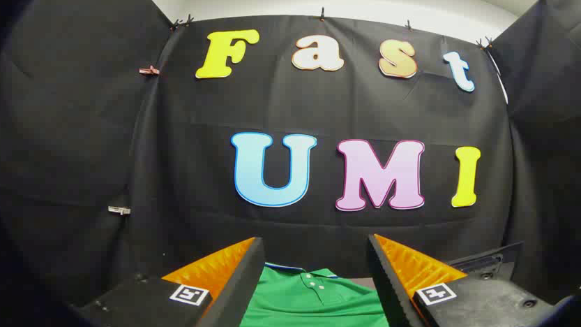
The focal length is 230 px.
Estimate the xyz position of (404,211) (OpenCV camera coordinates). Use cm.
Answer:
(43.2, 22.2, 78.6)

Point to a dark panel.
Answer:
(488, 258)

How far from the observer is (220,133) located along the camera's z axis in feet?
2.77

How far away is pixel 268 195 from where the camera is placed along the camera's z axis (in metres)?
0.81

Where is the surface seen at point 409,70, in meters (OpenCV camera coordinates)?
(0.530, -0.479, 0.851)

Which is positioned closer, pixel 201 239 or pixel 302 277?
pixel 302 277

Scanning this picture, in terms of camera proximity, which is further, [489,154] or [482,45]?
[482,45]

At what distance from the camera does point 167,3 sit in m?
0.89

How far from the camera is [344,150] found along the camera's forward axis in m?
0.82

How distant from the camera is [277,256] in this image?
2.584 ft

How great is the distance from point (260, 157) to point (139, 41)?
840 millimetres

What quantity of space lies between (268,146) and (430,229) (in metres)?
0.75

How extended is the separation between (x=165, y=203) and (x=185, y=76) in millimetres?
626

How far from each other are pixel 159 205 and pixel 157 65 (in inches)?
29.35

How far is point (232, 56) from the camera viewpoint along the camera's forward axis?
883 millimetres

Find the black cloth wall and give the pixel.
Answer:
[75, 113]

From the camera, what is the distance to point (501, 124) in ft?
2.63

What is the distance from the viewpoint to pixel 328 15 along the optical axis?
0.92 metres
